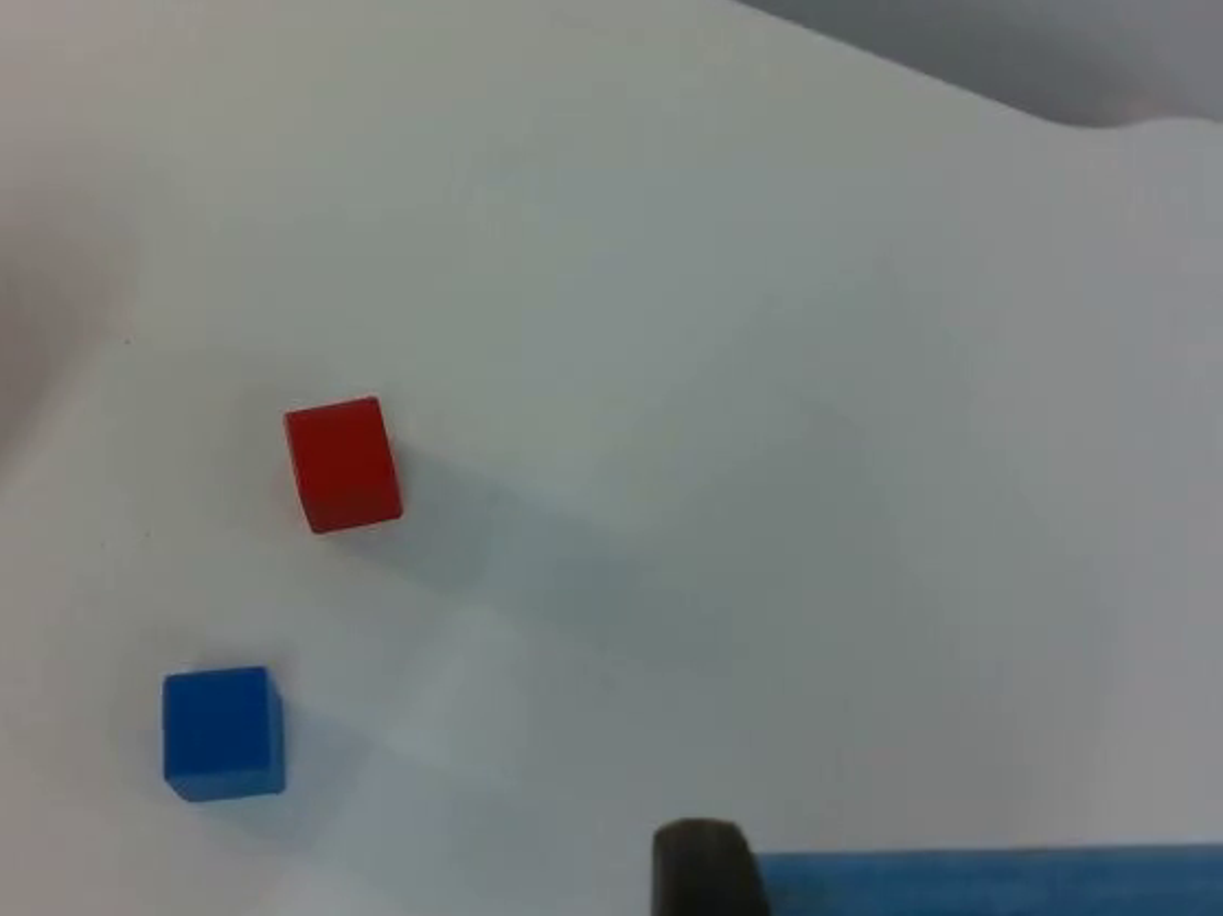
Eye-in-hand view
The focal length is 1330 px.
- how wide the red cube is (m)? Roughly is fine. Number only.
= 0.03
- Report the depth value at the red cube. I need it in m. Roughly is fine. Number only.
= 0.40
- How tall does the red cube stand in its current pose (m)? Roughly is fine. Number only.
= 0.03
